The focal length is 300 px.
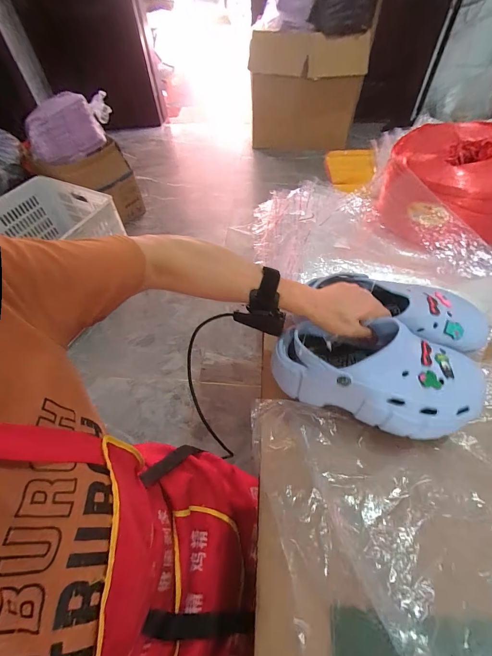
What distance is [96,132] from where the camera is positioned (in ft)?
5.198

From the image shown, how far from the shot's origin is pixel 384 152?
88.7 centimetres

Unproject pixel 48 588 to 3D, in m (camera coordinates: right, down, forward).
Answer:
(-0.117, 0.154, 0.180)

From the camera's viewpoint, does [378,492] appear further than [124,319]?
No

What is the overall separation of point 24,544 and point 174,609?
30.6cm

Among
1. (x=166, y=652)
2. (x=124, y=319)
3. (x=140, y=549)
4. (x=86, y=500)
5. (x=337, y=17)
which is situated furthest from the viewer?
(x=337, y=17)

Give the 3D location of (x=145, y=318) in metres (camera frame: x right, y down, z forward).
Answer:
(-0.476, -0.044, 1.445)

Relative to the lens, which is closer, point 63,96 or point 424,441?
point 424,441

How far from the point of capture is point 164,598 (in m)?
0.378

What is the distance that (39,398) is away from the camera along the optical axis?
0.718 feet

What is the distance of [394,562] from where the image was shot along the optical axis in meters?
0.306

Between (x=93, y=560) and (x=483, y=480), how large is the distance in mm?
413

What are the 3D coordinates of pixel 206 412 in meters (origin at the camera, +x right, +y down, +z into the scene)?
(-0.151, 0.325, 1.174)

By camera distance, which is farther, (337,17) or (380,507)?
(337,17)

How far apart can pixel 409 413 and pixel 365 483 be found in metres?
0.097

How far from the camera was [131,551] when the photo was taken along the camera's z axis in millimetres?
283

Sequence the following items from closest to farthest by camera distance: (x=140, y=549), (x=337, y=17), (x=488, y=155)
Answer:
(x=140, y=549) → (x=488, y=155) → (x=337, y=17)

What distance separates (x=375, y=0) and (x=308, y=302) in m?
2.283

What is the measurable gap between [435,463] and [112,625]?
367 mm

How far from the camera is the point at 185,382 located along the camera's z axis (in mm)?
1267

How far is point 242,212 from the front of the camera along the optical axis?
2055 millimetres

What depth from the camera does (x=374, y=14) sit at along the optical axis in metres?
1.647
